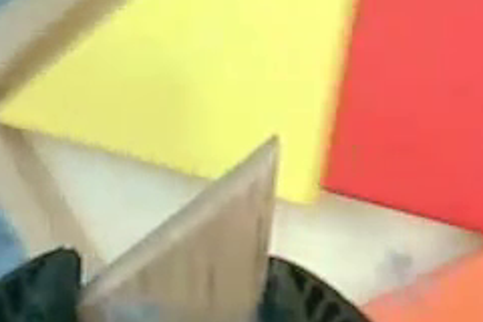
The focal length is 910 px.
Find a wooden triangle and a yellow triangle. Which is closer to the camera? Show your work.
Wooden triangle: at (170, 312), depth ≈ 11.5 cm
Yellow triangle: at (220, 61), depth ≈ 15.7 cm
Compare the depths: 11.5 < 15.7
Closer to the camera: wooden triangle
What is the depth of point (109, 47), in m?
0.168
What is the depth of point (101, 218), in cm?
18.3
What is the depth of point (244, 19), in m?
0.154
